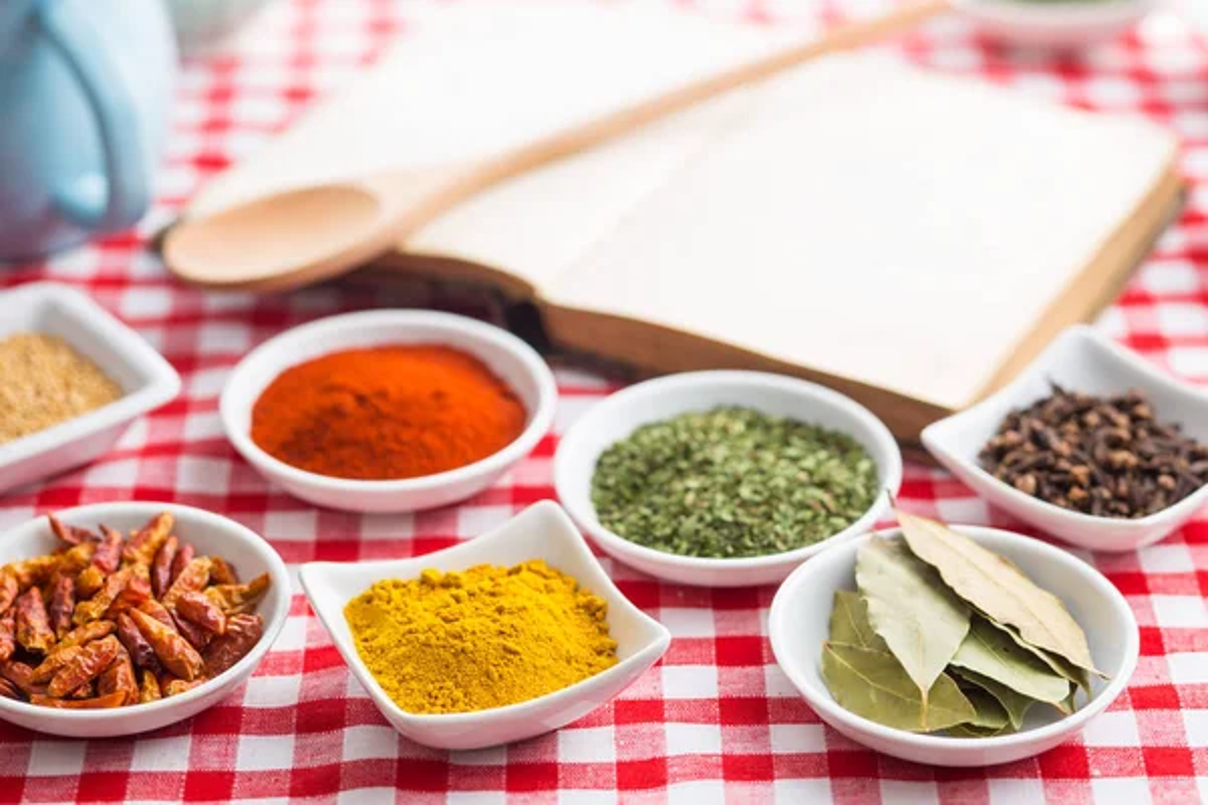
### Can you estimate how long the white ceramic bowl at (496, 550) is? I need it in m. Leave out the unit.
0.097

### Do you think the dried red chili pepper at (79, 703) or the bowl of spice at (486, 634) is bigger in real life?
bowl of spice

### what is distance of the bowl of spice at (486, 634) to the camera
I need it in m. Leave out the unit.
0.656

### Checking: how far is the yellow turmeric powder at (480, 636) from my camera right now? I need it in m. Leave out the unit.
0.655

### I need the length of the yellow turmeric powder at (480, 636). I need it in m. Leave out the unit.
0.068

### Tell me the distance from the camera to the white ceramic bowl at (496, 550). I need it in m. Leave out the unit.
0.703

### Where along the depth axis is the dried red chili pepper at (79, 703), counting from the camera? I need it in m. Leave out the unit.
0.644

